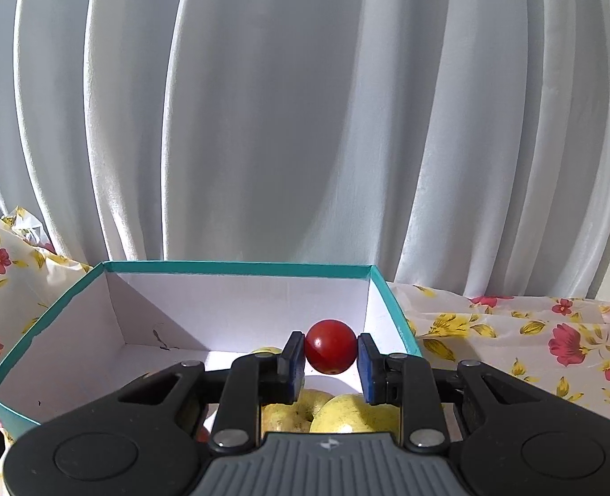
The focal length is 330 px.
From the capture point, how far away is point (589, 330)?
34.4 centimetres

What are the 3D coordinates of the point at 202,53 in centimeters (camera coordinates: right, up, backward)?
(-12.5, 23.1, -33.5)

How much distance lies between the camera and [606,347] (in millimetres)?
305

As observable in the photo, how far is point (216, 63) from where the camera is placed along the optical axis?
0.35 m

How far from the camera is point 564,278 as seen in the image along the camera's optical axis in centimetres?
46.9

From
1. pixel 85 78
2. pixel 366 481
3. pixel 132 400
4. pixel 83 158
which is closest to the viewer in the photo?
pixel 366 481

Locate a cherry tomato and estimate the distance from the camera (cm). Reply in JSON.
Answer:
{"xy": [330, 346], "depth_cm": 12.8}

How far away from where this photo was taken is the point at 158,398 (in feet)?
0.24

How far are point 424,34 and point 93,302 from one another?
493 mm

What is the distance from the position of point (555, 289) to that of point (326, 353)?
0.57 meters

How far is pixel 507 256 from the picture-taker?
449mm

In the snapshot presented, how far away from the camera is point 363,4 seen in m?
0.33

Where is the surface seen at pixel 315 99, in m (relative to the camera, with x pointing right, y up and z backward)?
(0.011, 0.185, -0.387)

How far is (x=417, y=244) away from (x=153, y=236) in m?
0.38

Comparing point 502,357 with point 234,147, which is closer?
point 502,357

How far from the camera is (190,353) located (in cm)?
34.0

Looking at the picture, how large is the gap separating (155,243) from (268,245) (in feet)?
0.55
